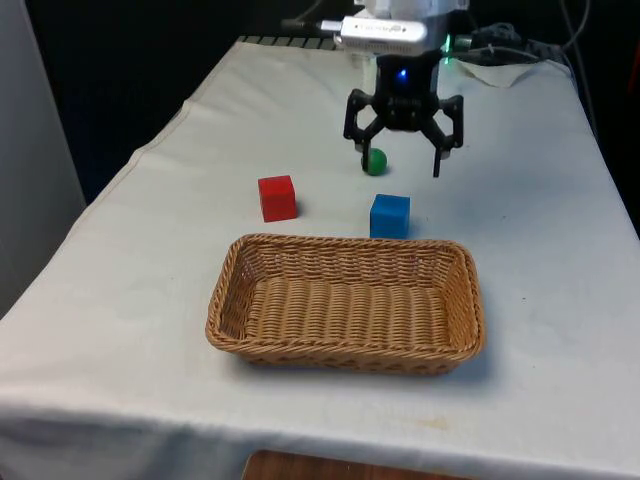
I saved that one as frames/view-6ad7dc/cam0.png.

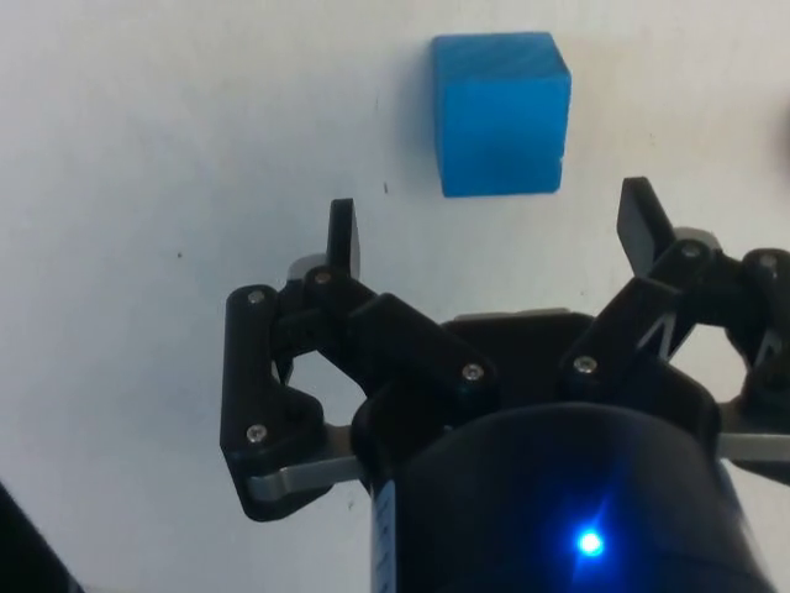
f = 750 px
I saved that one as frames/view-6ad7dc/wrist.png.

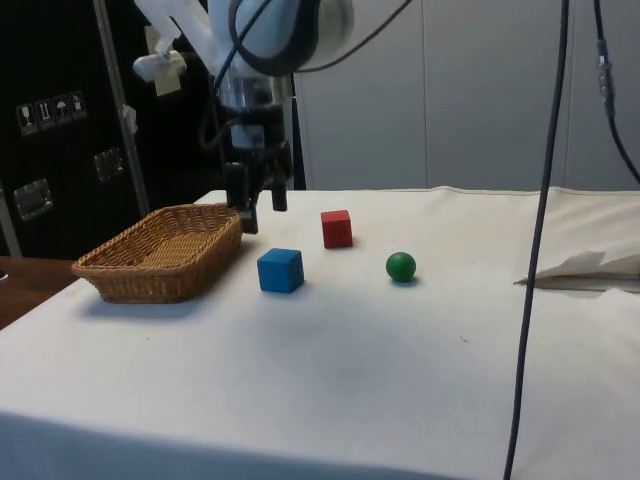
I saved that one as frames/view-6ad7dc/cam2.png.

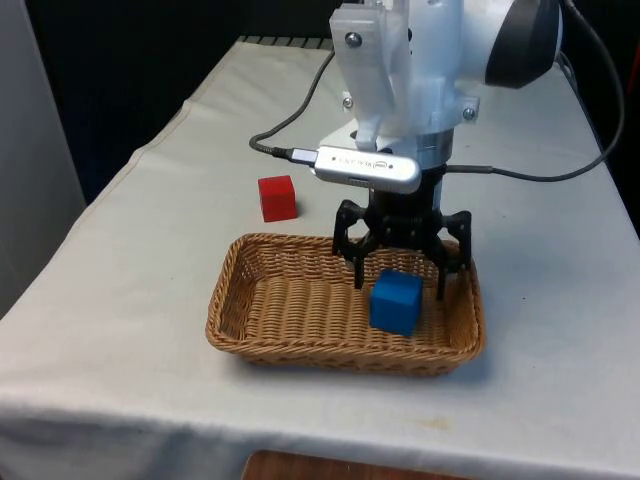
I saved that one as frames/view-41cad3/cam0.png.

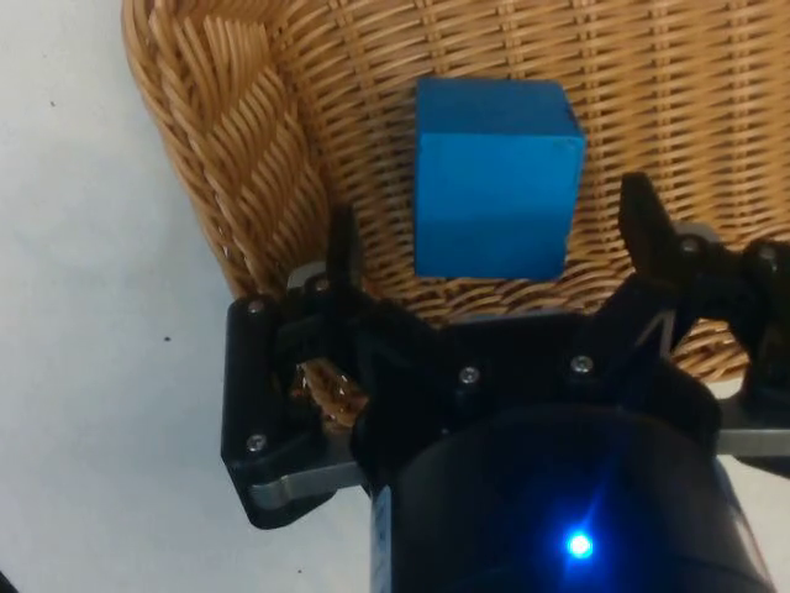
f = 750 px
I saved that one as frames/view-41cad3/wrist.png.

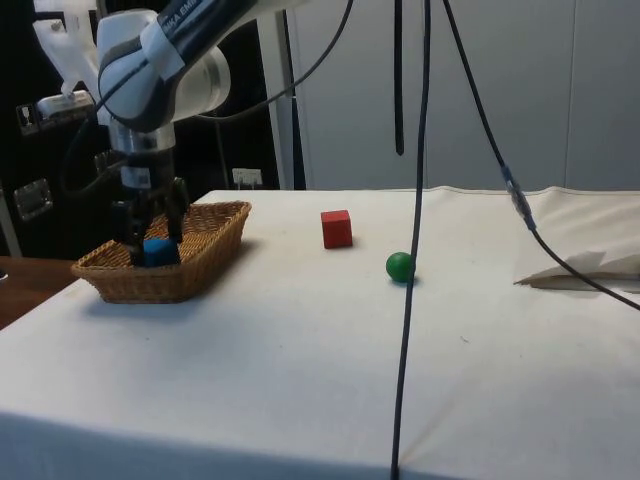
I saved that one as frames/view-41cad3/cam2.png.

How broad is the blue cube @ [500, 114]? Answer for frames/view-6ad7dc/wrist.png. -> ~5.0 cm
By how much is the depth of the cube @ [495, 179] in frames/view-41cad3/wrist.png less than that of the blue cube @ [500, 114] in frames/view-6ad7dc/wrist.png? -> 5.5 cm
